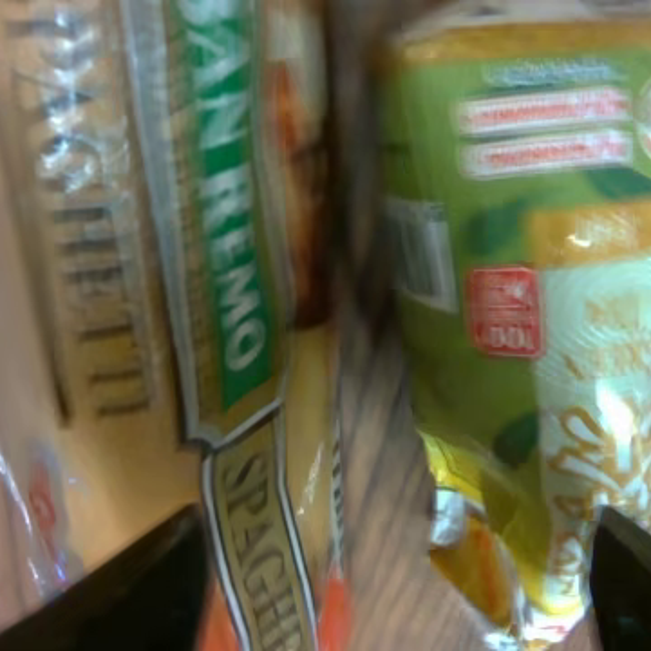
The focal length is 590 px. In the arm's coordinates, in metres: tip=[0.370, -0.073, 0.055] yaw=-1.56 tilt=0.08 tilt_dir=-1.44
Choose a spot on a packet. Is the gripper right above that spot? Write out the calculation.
Packet: pixel (559, 109)
Spot straight below the gripper: (378, 364)
Gap right in the image ≈ 0.028 m
Gap up in the image ≈ 0.064 m
Image right, in the arm's axes = (cos(yaw), sin(yaw)) = (cos(-1.56), sin(-1.56)) = (0.011, -1.000)
Image up, in the arm's axes = (-sin(yaw), cos(yaw)) = (1.000, 0.011)
Move = gap right × image right + gap up × image up = 0.028 × (0.011, -1.000) + 0.064 × (1.000, 0.011) = (0.064, -0.027) m
New position = tip + move = (0.370, -0.073) + (0.064, -0.027) = (0.434, -0.100) m
Length of the move = √(0.064² + (-0.027)²) = 0.069 m
Lined up (within 0.02 m)? 0.069 ≥ 0.02, so no
